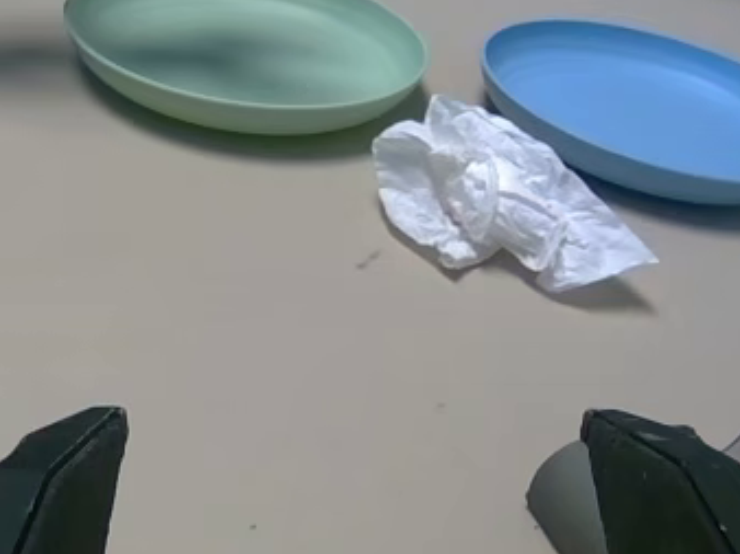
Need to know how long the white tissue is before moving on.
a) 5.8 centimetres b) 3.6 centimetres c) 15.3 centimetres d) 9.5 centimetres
d) 9.5 centimetres
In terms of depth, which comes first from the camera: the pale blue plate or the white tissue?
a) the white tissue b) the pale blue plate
a) the white tissue
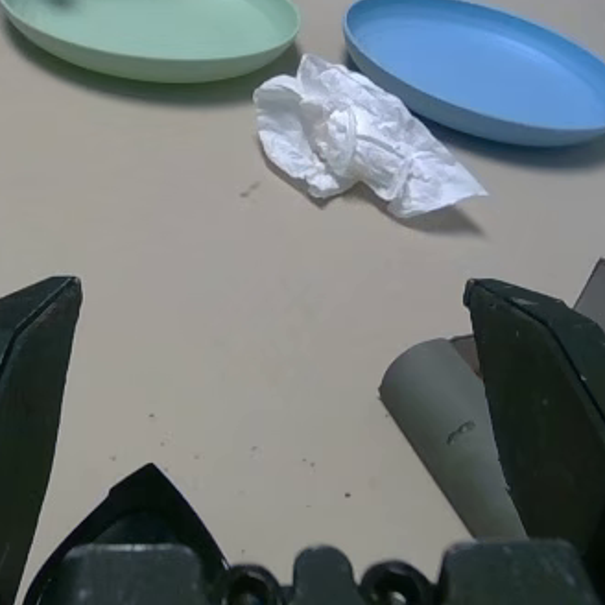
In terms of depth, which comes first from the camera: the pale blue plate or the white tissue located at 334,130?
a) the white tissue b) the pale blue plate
a) the white tissue
